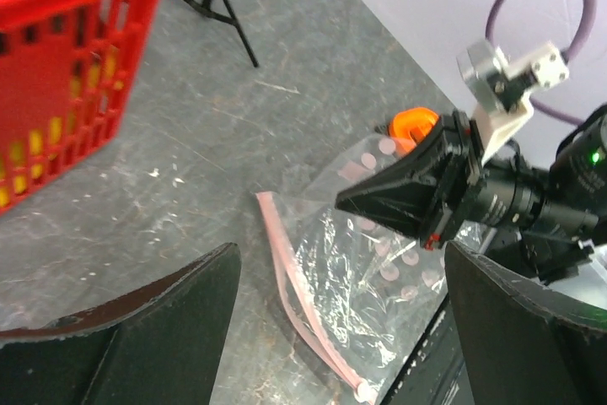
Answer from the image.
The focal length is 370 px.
- the red basket at pixel x=62, y=45 offset from gripper (L/R) (centimetres): left by 16
